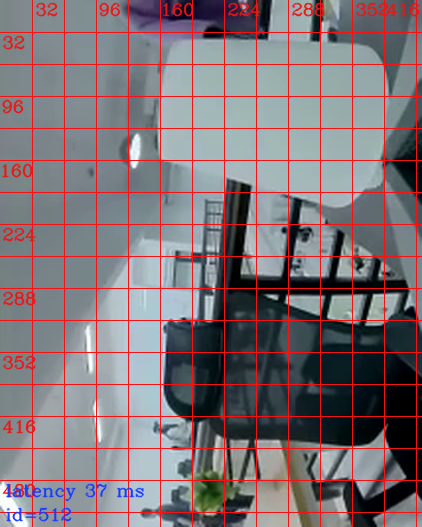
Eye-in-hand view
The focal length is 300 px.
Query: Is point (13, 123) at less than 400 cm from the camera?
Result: Yes
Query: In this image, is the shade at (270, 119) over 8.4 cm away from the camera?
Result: Yes
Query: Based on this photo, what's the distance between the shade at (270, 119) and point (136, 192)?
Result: About 698 cm
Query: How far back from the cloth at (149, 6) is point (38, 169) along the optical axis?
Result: About 332 cm
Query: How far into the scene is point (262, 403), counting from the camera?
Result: About 91 cm
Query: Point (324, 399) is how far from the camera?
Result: About 87 cm
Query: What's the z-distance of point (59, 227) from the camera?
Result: About 422 cm
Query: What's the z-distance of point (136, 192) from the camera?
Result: About 677 cm
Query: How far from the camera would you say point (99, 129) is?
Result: About 480 cm
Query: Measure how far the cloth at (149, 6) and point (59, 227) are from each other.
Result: About 454 cm
